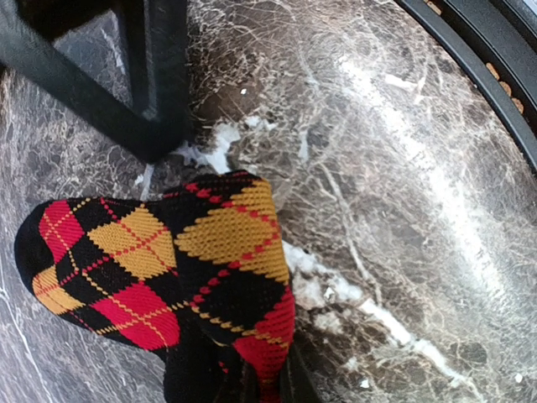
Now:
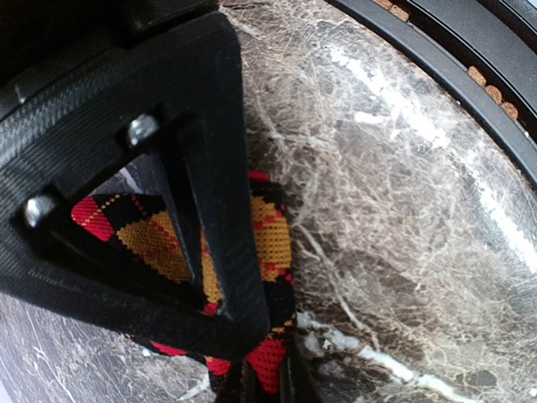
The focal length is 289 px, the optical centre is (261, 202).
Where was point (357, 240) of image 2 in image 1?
[375, 186]
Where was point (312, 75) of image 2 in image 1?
[353, 38]
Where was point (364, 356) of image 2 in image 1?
[365, 310]
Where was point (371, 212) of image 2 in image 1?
[390, 162]
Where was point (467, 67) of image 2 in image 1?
[485, 63]
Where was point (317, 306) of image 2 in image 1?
[326, 249]
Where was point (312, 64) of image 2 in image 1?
[354, 29]
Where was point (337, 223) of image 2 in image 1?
[358, 167]
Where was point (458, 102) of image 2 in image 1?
[475, 86]
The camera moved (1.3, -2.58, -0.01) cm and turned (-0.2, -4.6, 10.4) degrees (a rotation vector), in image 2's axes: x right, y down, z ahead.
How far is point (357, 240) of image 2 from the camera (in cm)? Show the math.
Match in image 1: (375, 186)
Lens distortion: too large to triangulate
Depth ≈ 9.0 cm
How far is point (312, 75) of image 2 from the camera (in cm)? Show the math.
Match in image 1: (353, 38)
Lens distortion: too large to triangulate
Depth ≈ 9.2 cm
